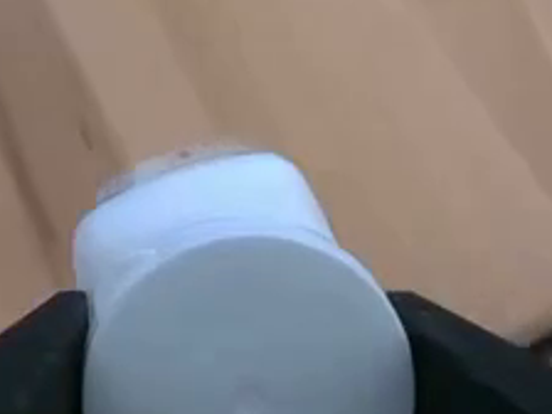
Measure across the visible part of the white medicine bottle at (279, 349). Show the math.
Physical size: about 3.8 cm
Edge pixels: (85, 361), (407, 342)
Size in the image = sqrt((407 - 85)^2 + (361 - 342)^2) = 323 px
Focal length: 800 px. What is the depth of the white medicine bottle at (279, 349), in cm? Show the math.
Distance from the camera = focal length * physical size / size in the image = 800 * 3.8 / 323 = 9.4 cm
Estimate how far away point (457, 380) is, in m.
0.083
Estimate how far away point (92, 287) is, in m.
0.108
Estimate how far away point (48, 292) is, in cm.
40.9
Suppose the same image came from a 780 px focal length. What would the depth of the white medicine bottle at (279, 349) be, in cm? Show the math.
Distance from the camera = focal length * physical size / size in the image = 780 * 3.8 / 323 = 9.2 cm
